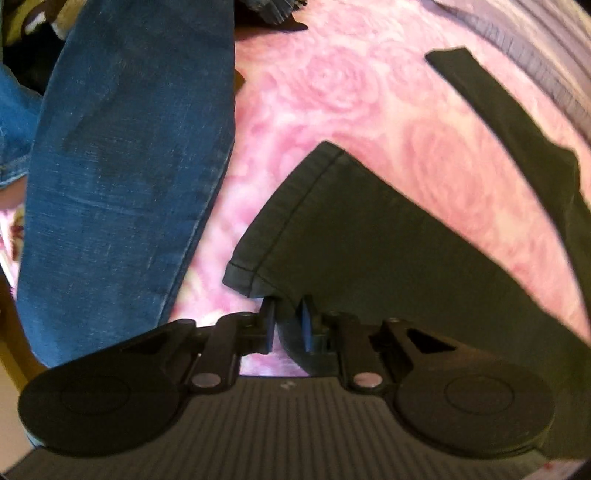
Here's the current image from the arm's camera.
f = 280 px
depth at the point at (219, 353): 74 millimetres
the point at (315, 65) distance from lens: 253 millimetres
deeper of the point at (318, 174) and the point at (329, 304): The point at (318, 174)
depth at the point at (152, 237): 165 millimetres
